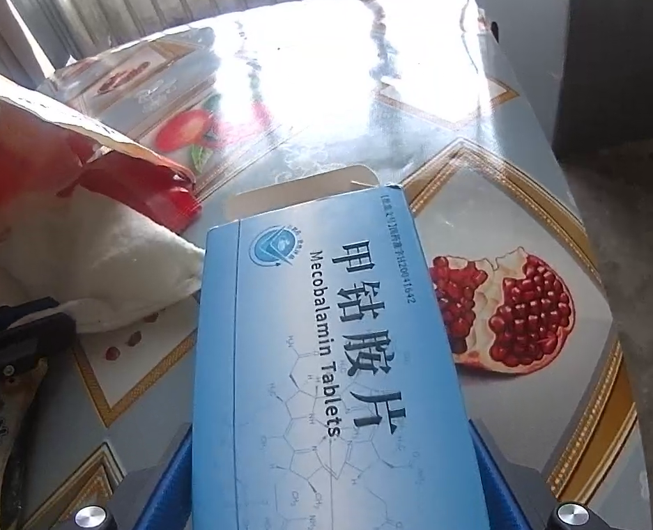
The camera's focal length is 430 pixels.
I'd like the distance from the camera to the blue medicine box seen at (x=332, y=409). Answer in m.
It's roughly 0.095m from the lens.
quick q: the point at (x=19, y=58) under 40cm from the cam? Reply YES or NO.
NO.
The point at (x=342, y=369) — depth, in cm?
10.0cm, roughly.
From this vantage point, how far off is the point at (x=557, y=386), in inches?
Roughly 4.7in.
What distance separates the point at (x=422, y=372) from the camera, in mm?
Close to 96mm.
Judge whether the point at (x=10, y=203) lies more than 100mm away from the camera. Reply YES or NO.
YES.
